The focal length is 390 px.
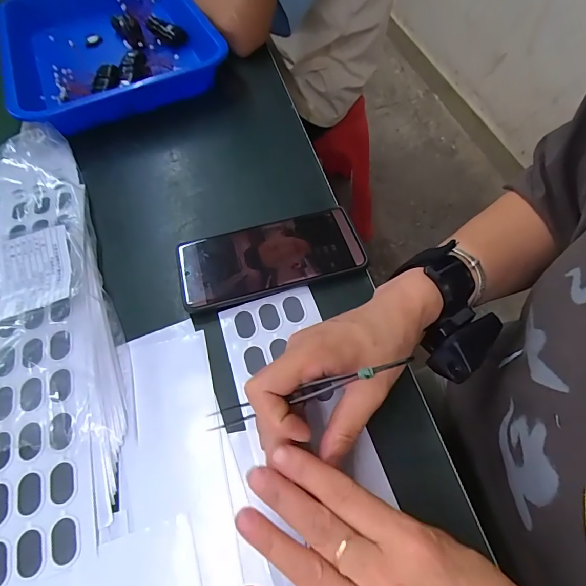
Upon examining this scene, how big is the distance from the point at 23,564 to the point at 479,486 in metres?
0.348

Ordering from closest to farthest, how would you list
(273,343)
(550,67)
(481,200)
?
1. (273,343)
2. (550,67)
3. (481,200)

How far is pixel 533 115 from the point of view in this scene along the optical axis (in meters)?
1.210

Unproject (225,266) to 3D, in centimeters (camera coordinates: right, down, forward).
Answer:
(-6.0, -2.4, 34.4)

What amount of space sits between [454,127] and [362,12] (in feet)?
3.089

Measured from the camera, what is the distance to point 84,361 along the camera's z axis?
294 mm

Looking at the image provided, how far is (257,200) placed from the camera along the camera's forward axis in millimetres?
404

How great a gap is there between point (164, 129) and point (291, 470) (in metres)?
0.430

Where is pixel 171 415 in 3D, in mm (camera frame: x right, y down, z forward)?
(-90, 91, 287)

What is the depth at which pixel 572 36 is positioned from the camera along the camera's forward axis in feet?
3.211

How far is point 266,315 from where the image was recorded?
1.073 feet

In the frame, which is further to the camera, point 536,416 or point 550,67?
point 550,67

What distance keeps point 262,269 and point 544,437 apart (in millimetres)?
235

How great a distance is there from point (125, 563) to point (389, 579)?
165 millimetres

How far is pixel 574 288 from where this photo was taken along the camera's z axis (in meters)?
0.232

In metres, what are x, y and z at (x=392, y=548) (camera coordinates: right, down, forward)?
(0.047, 0.121, 0.184)

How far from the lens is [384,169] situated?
1.385 metres

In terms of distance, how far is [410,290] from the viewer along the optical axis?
0.914 feet

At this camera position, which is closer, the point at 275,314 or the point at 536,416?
the point at 536,416

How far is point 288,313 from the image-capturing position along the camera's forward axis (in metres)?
0.327

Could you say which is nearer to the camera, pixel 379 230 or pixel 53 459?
pixel 53 459

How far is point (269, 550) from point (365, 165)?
1.130 metres

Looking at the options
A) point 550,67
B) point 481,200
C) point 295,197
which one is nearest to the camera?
point 295,197
